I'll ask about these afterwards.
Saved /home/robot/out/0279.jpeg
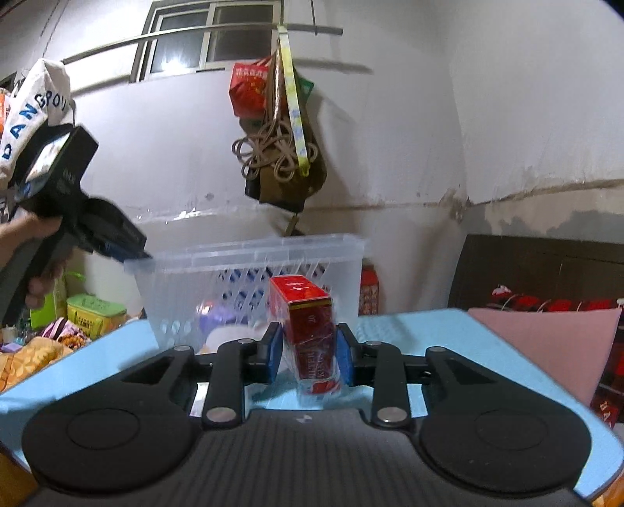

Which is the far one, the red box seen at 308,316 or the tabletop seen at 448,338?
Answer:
The tabletop
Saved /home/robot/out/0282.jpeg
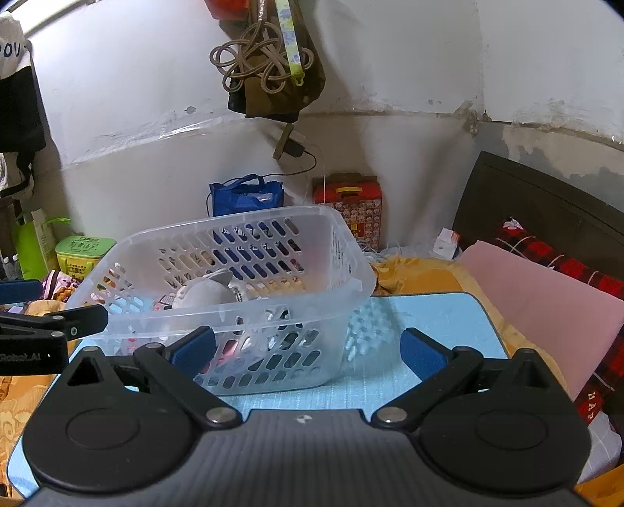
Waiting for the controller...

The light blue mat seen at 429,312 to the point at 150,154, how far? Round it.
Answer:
98 centimetres
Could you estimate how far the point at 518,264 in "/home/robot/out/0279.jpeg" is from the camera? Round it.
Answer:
84 centimetres
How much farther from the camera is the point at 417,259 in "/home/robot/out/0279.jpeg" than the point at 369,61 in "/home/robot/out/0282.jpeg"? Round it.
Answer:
38 centimetres
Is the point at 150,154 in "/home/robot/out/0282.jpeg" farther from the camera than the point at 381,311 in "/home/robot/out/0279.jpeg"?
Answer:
No
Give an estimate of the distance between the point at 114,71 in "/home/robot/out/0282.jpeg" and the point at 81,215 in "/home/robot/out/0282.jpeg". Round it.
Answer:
57 centimetres
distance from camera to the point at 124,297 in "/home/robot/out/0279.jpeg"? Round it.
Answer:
102 centimetres
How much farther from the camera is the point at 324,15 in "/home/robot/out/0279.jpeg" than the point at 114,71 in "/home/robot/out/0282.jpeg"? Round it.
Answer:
38 centimetres
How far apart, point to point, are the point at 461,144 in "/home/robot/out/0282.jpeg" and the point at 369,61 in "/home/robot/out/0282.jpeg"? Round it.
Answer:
50 centimetres
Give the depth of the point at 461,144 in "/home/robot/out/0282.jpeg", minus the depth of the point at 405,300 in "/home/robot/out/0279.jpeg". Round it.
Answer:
-21 centimetres
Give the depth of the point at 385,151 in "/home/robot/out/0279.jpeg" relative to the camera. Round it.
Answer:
115 centimetres
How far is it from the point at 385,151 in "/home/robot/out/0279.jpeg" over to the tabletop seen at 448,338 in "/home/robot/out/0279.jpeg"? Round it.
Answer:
103 centimetres
